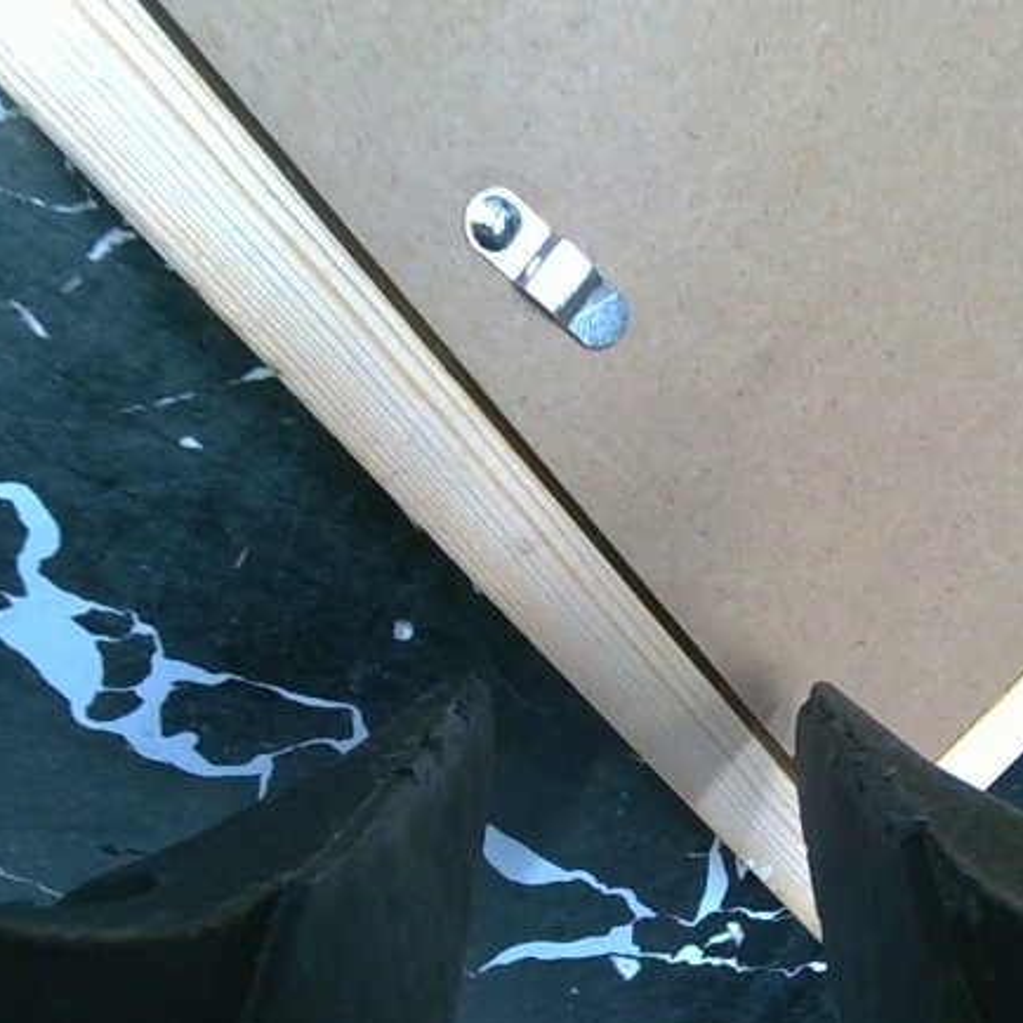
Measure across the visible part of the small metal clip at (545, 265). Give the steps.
Physical size ≈ 2.5 cm
Edge pixels: (472, 199), (621, 333)
Size in pixels = √((621 - 472)² + (333 - 199)²) = 200 px
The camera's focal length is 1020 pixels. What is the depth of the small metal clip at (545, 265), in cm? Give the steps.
Depth = focal length × physical size / size in pixels = 1020 × 2.5 / 200 = 12.8 cm
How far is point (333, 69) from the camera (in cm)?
11.0
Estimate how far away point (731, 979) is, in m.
0.20
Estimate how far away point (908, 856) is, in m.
0.08
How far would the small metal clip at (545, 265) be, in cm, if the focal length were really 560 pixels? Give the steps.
Depth = focal length × physical size / size in pixels = 560 × 2.5 / 200 = 7.0 cm
